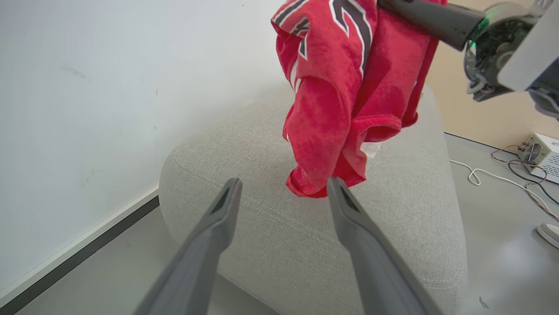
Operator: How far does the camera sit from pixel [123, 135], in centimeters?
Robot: approximately 51.9 cm
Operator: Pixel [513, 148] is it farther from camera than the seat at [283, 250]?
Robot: yes
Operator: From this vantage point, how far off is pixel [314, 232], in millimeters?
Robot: approximately 297 mm
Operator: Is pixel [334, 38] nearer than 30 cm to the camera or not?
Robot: yes
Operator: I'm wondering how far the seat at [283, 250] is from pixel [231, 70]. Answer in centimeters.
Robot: approximately 67.9 cm
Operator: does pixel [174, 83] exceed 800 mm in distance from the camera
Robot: no
